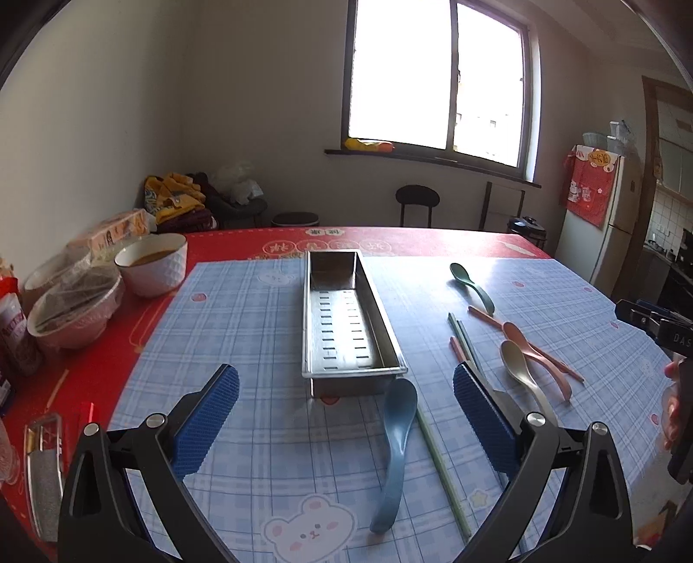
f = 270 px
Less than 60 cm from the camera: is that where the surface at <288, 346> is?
Yes

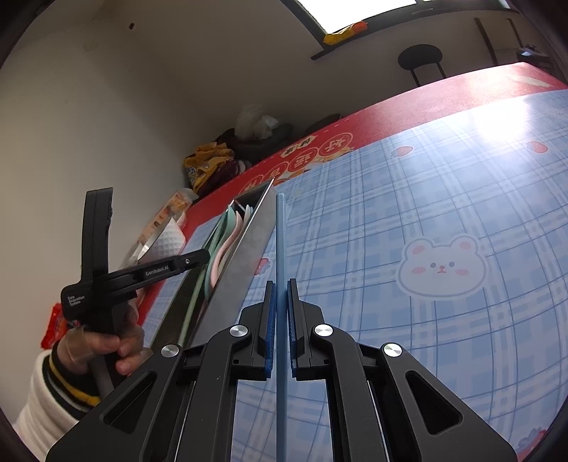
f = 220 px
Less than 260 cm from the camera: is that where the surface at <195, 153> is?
Yes

